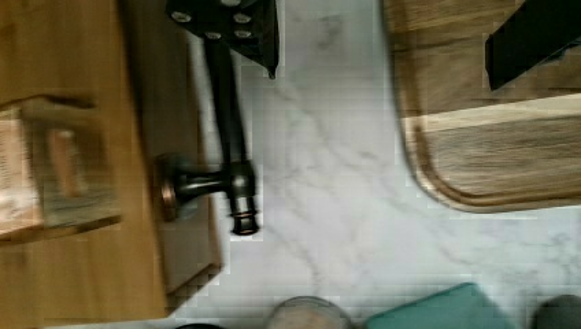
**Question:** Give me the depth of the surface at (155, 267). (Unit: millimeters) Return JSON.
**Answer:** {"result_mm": 279}

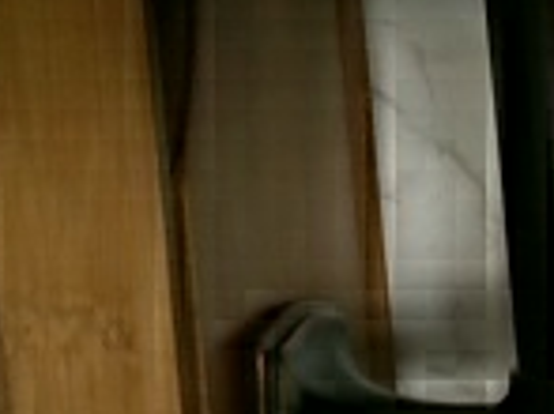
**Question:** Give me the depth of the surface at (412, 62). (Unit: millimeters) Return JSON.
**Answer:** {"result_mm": 267}

